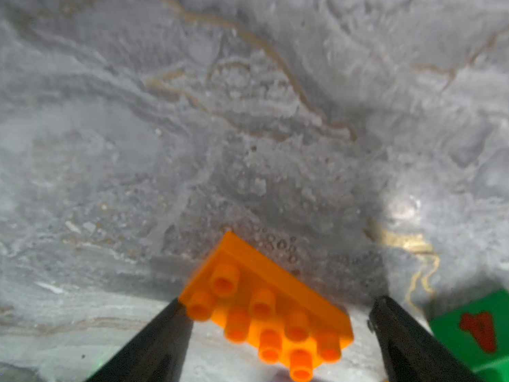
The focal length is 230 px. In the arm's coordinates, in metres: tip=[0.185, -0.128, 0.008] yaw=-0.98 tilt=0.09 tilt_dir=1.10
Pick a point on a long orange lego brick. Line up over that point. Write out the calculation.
Long orange lego brick: pixel (266, 306)
Where the gripper would land: (284, 310)
Gap right in the picture ≈ -0.006 m
Gap up in the picture ≈ 0.014 m
Picture right, in the arm's axes = (cos(yaw), sin(yaw)) = (cos(-0.98), sin(-0.98)) = (0.557, -0.830)
Picture up, in the arm's axes = (-sin(yaw), cos(yaw)) = (0.830, 0.557)
Move = gap right × picture right + gap up × picture up = -0.006 × (0.557, -0.830) + 0.014 × (0.830, 0.557) = (0.008, 0.013) m
Goal = tip + move = (0.185, -0.128) + (0.008, 0.013) = (0.193, -0.115) m
Distance to move = √(0.008² + 0.013²) = 0.015 m
Lined up already (within 0.02 m)? 0.015 < 0.02, so yes
